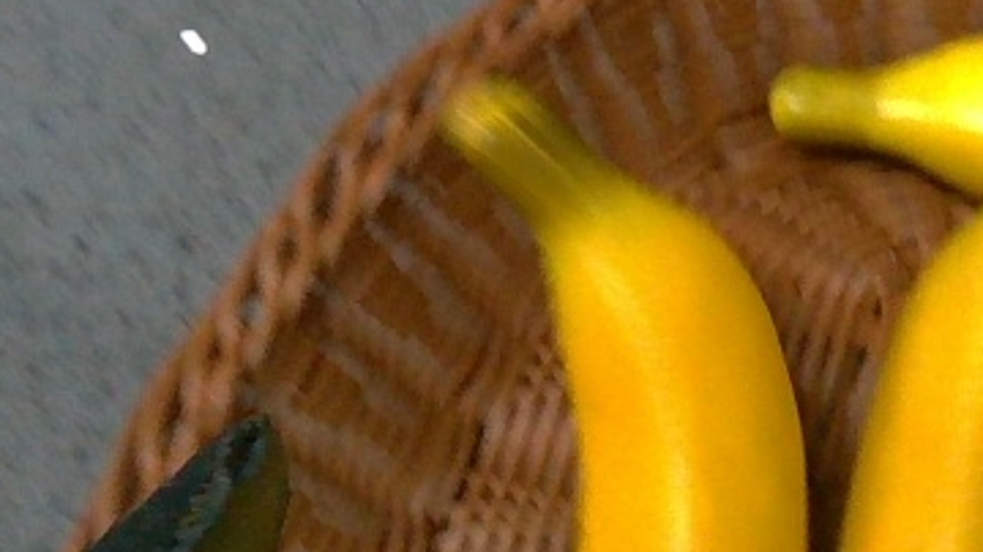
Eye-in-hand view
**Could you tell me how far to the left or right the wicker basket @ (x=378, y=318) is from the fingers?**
4.9 cm left.

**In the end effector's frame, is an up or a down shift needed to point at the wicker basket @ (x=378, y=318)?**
Down.

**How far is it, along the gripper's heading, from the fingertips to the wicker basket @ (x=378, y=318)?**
Roughly 9.8 cm.

